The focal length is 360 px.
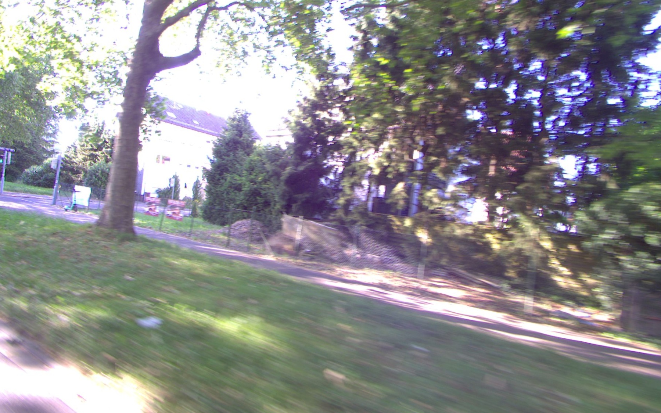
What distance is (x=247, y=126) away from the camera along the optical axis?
25.8 metres

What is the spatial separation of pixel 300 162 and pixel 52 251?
13.1 meters

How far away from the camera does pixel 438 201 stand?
12.4 metres

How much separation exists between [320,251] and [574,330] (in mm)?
8326

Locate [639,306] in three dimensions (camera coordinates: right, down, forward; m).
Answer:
(6.89, 2.14, 8.03)

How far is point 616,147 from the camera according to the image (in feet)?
20.6

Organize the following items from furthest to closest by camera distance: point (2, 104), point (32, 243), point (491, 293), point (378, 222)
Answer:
point (2, 104)
point (378, 222)
point (491, 293)
point (32, 243)

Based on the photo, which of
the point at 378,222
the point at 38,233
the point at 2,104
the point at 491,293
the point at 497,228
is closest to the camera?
the point at 38,233

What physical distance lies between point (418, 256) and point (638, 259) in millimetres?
7168

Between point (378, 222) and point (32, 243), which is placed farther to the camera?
point (378, 222)

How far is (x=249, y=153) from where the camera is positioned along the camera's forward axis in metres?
25.9

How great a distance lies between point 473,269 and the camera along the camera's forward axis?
40.2 feet

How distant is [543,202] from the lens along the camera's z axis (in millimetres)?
10508

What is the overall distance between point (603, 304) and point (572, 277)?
103 cm

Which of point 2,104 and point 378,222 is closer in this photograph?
point 378,222

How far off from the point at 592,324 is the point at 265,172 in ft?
50.9

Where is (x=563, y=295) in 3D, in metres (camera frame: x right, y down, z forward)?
(6.97, 2.57, 10.79)

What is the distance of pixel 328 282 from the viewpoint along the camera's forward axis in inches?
379

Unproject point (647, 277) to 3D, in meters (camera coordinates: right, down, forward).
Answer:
(6.81, 1.46, 7.76)

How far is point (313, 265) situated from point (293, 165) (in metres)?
7.66

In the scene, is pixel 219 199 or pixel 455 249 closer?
pixel 455 249

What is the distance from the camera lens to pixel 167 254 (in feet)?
25.7

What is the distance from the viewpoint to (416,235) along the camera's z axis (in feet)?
47.0
